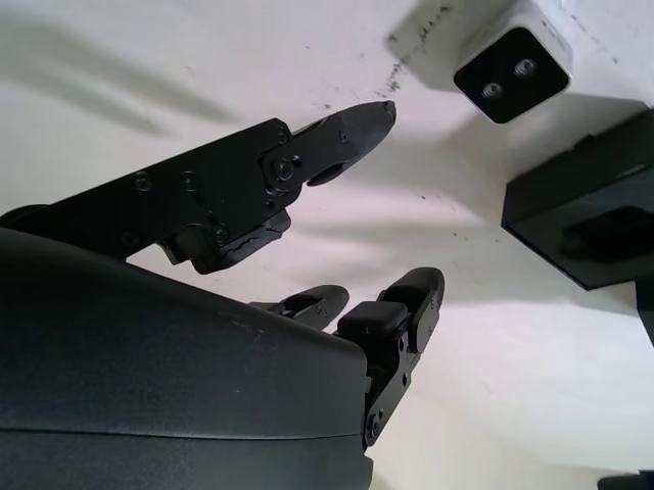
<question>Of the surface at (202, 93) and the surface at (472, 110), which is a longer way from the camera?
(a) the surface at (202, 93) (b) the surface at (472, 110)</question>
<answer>(a) the surface at (202, 93)</answer>
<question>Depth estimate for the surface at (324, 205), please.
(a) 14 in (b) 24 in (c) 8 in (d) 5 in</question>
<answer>(a) 14 in</answer>
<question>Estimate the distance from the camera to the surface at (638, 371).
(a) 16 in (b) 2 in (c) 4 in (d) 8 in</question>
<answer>(a) 16 in</answer>
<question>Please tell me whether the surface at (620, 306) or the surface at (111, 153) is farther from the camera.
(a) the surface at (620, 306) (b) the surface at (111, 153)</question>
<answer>(b) the surface at (111, 153)</answer>
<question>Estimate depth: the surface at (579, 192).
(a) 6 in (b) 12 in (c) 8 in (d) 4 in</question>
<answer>(c) 8 in</answer>
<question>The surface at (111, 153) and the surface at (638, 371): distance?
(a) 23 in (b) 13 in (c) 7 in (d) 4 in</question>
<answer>(a) 23 in</answer>
